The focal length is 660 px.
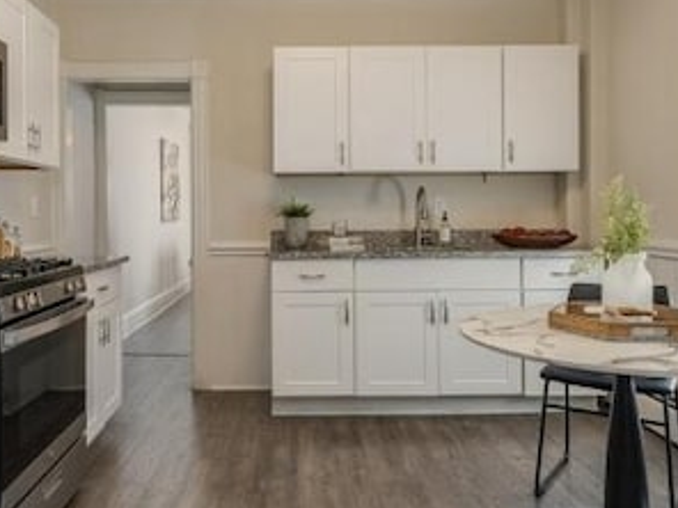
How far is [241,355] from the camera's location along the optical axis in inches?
165

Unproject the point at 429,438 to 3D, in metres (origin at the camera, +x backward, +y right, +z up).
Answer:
(-3.41, 0.44, -0.92)

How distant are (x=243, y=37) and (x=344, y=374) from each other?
217 cm

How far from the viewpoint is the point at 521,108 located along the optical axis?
3919 mm

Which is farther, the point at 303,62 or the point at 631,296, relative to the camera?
the point at 303,62

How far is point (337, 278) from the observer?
3.67 m

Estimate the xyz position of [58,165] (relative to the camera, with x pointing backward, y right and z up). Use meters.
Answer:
(-3.68, -1.64, 0.52)

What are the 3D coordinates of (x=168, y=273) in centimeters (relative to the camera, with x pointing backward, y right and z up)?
(-786, -209, -22)

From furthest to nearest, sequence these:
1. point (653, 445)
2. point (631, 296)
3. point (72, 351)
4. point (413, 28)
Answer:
point (413, 28), point (653, 445), point (72, 351), point (631, 296)

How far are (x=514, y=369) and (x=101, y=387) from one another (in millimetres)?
2211

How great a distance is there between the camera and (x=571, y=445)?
331 centimetres

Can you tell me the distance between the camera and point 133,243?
632 cm

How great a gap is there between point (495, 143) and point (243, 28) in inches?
67.8

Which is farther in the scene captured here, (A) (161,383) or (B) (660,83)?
(A) (161,383)

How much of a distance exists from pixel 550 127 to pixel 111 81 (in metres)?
2.74

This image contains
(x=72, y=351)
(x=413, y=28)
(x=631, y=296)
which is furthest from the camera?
(x=413, y=28)

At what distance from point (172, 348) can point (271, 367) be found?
173cm

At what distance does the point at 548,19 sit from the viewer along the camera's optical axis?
417 centimetres

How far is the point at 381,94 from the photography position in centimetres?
386

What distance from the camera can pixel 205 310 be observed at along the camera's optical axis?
4156 mm

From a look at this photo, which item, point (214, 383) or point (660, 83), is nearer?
point (660, 83)

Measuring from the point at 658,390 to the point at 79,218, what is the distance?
12.5 ft

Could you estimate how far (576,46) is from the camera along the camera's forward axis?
12.9 ft
